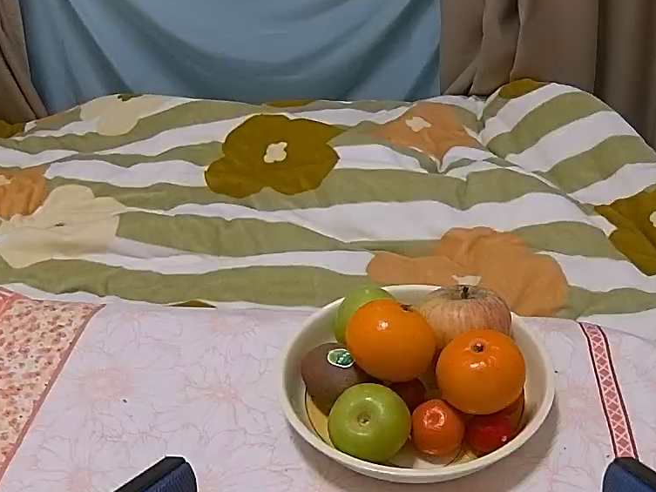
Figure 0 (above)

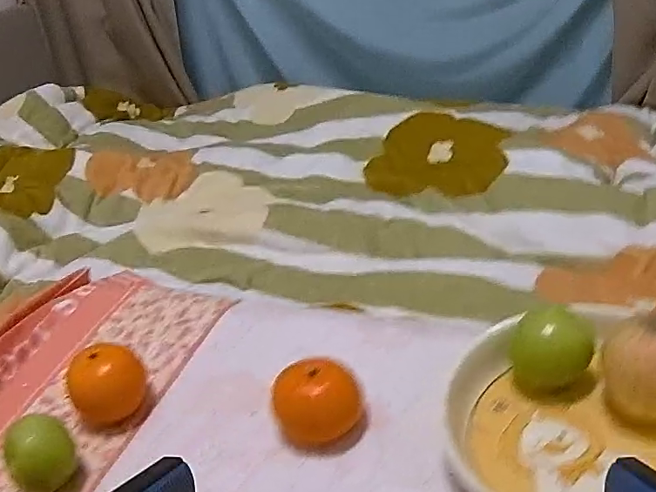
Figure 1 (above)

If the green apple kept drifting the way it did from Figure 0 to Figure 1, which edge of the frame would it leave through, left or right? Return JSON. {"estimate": "right"}
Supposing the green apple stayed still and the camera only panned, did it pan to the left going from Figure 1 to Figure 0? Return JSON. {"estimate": "no"}
